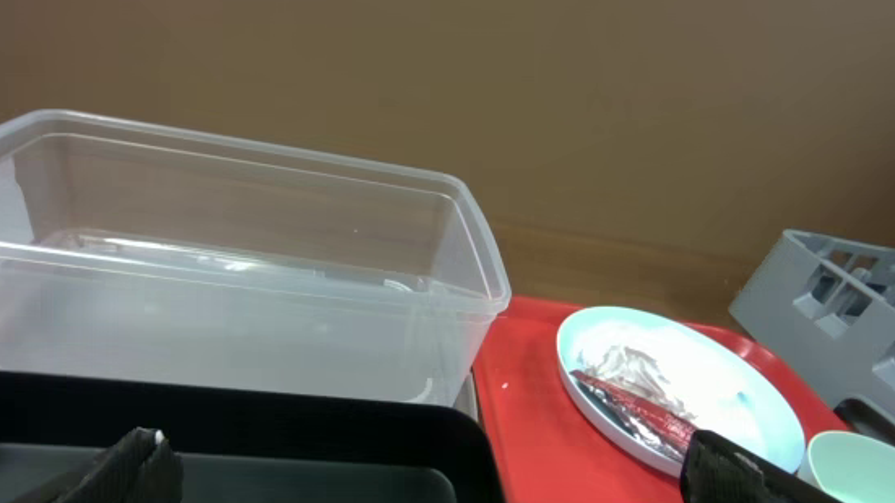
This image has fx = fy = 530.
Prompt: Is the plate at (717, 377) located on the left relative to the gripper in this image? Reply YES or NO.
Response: NO

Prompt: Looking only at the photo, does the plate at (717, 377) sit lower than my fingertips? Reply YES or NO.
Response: NO

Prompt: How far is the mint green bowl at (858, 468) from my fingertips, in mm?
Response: around 392 mm

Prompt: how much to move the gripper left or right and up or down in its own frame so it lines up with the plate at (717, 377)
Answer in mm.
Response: right: 241 mm, down: 201 mm

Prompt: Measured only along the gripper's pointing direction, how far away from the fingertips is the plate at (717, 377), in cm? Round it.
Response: around 29 cm

